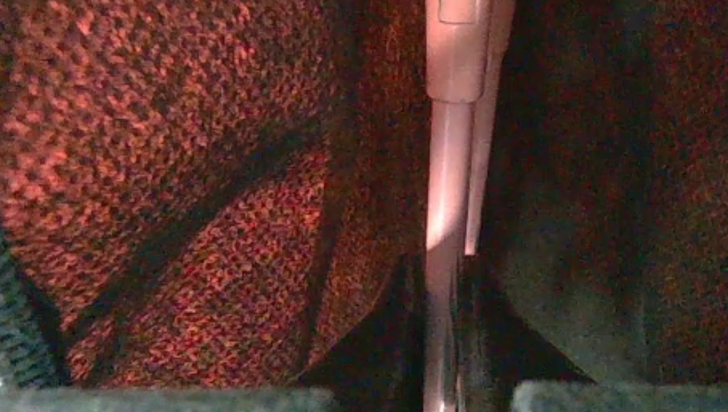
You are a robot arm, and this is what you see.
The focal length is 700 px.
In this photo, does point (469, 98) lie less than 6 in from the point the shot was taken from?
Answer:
Yes.
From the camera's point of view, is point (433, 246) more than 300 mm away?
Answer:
No.
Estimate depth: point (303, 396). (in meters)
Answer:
~0.04 m.
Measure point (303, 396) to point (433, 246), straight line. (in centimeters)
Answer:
~8 cm.
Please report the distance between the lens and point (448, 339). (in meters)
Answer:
~0.11 m.
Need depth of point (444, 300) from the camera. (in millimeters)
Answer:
~114 mm.
